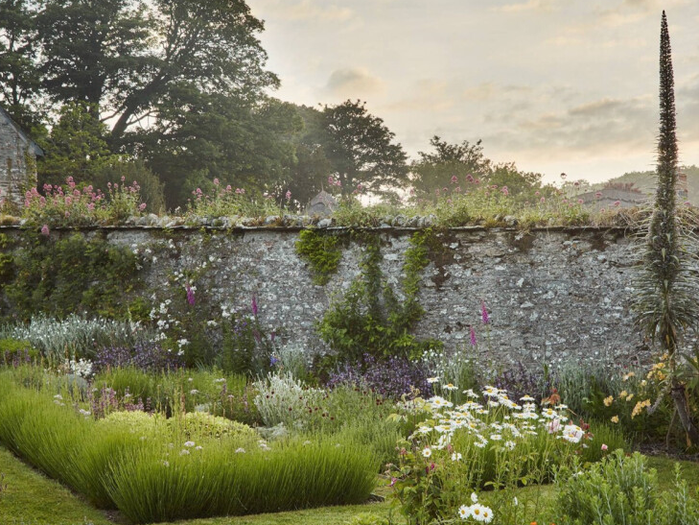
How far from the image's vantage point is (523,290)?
9.65 m

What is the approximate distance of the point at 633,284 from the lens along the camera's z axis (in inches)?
296

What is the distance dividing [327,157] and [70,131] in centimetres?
1991

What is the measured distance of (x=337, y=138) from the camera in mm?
45613

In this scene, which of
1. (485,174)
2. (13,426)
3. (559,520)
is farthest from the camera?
(485,174)

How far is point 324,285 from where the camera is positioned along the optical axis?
1078 centimetres

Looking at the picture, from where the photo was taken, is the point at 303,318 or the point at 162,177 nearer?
the point at 303,318

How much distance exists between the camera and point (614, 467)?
149 inches

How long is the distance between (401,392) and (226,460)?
3.85 metres

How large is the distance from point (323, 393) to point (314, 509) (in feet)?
8.34

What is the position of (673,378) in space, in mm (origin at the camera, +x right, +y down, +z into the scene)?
(3309, 1186, 7252)

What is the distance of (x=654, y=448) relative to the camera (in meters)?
7.58

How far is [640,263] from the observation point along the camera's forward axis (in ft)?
25.9

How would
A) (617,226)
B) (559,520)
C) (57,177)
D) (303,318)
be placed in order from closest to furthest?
1. (559,520)
2. (617,226)
3. (303,318)
4. (57,177)

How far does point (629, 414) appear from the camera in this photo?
8.06m

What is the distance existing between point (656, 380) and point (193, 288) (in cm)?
682

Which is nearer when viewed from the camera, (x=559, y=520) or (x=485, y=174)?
(x=559, y=520)

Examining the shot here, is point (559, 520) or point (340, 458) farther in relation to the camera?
point (340, 458)

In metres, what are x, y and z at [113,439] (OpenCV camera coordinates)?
(-1.88, 1.41, 5.95)

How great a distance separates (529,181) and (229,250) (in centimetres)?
2710

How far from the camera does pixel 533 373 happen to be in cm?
937

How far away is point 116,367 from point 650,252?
21.5ft

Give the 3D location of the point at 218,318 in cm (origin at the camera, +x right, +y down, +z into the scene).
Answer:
(-200, 85, 1132)
